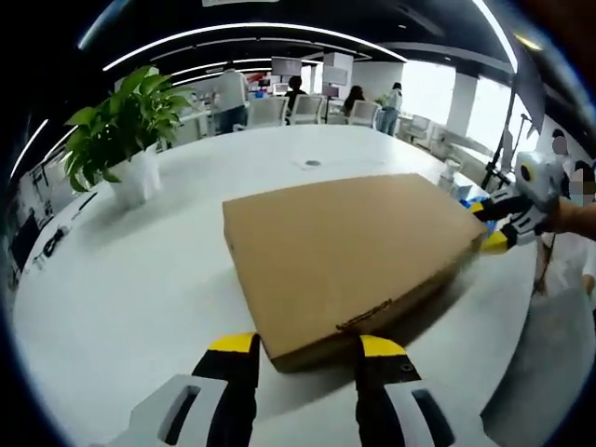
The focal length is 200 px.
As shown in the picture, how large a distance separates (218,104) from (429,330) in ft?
9.325

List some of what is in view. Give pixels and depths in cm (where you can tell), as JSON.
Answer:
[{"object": "flat brown cardboard shoe box", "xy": [345, 251], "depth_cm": 13.6}, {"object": "potted plant", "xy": [121, 121]}, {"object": "white round table", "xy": [140, 279], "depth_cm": 20.8}]

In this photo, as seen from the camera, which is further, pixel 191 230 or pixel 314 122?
pixel 314 122

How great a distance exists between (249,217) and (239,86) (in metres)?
2.658

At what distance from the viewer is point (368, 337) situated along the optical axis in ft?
0.333

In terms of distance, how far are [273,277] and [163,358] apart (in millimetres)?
170

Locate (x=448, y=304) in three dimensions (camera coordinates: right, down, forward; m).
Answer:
(0.189, 0.082, 0.208)

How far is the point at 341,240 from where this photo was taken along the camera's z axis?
144 millimetres

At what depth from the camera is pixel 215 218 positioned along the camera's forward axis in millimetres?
312

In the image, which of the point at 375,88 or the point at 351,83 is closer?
the point at 375,88

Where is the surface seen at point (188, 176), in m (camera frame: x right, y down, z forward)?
(-0.328, -0.186, 0.444)

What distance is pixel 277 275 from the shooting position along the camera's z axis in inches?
4.76

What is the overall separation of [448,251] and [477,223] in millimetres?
111

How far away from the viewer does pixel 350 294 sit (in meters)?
0.112

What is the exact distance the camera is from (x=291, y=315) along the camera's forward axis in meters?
0.102

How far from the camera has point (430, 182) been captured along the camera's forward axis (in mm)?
246

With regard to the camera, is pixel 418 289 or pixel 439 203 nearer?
pixel 418 289

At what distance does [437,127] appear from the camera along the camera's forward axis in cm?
316.8
